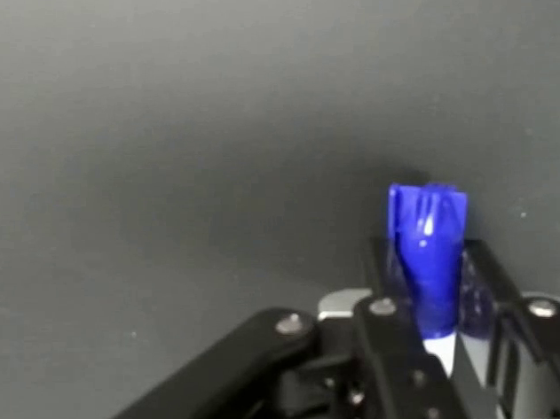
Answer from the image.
The blue-capped marker at (432,262) is how far from the camera?
=> 6.3 inches
The spot at (190,36) to the blue-capped marker at (432,262), how far?
=> 3.2 inches
Is the spot at (107,60) less than 10 inches out from the lens?
=> Yes
Estimate depth: the spot at (409,23).
=> 6.2 inches
depth from camera for the spot at (100,194)
=> 7.0 inches
